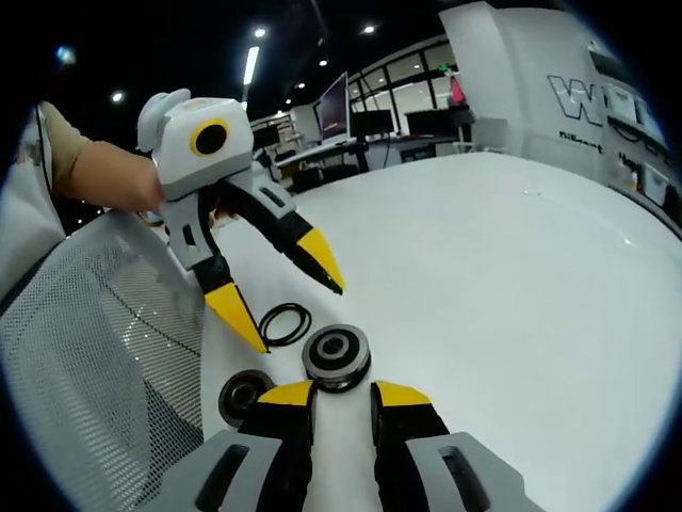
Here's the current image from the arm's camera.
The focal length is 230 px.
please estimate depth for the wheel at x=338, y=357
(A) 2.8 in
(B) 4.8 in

(B)

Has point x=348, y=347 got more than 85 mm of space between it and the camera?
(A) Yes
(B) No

(A)

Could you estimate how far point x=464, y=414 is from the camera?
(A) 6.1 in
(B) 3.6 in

(B)

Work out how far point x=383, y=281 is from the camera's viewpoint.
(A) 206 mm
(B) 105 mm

(A)

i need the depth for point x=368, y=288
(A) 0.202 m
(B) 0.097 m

(A)

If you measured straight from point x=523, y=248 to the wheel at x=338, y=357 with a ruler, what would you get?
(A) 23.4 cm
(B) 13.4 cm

(A)

